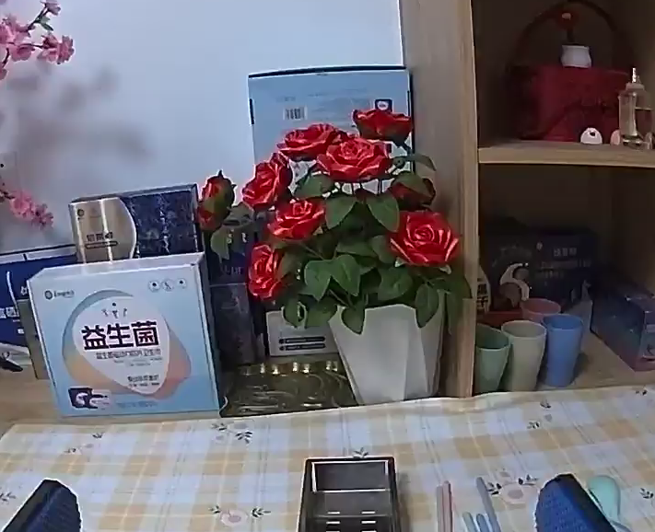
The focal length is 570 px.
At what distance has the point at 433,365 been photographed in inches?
30.29

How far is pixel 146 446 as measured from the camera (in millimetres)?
691

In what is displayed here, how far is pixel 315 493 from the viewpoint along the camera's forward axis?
0.578m

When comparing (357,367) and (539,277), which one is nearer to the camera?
(357,367)

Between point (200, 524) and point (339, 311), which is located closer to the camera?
point (200, 524)

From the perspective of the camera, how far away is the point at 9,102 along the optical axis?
0.962m

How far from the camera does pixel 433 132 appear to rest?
805 mm

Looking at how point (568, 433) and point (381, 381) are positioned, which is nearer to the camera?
point (568, 433)

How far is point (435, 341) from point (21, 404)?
70.7cm

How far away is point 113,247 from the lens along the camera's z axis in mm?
869

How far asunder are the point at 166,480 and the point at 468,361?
16.39 inches

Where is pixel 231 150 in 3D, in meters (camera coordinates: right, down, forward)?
(-0.174, -0.214, 1.018)

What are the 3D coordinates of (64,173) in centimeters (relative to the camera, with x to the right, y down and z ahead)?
(-50.6, -18.8, 100.7)

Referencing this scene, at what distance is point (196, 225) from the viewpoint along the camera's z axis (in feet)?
2.853

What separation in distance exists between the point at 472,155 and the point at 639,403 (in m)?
0.435

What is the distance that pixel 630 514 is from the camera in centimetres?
50.0

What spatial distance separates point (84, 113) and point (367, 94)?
52.6 centimetres

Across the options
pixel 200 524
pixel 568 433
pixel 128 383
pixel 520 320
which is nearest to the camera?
pixel 200 524

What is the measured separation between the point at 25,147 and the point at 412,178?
78.7 centimetres

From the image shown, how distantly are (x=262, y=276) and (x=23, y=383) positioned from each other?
58.3cm

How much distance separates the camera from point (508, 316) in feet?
2.972

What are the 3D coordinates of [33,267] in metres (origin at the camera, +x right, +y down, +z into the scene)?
(-0.547, -0.007, 0.960)

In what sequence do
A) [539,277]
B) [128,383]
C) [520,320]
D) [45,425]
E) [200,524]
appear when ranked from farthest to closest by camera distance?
[539,277], [520,320], [128,383], [45,425], [200,524]
